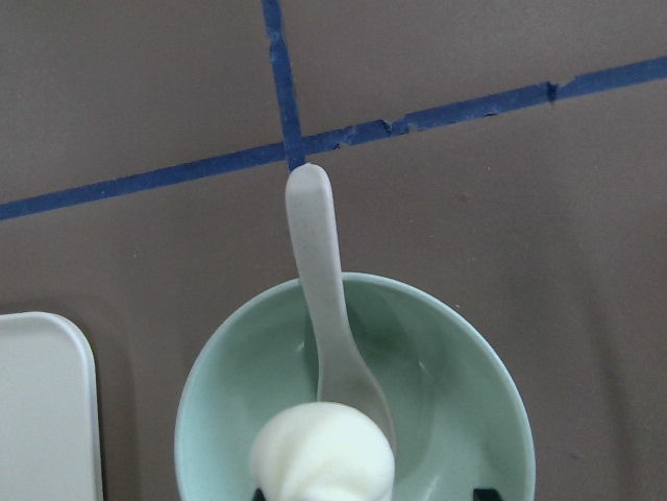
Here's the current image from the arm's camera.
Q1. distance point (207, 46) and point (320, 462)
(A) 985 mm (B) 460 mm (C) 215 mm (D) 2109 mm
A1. C

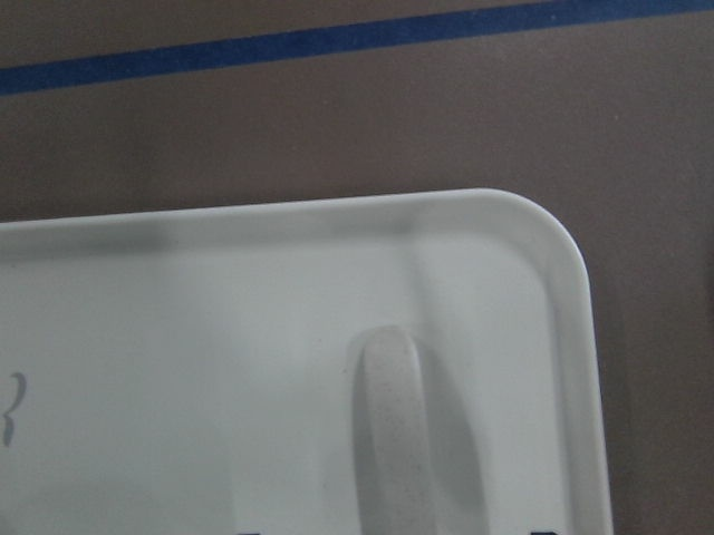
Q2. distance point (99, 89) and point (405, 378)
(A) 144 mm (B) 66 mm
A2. A

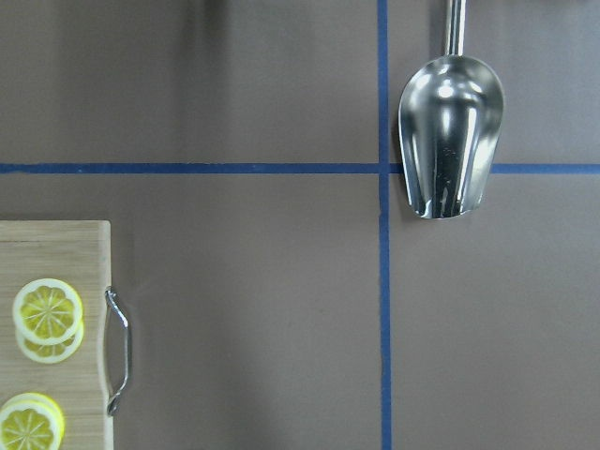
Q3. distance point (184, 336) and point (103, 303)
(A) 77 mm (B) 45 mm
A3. A

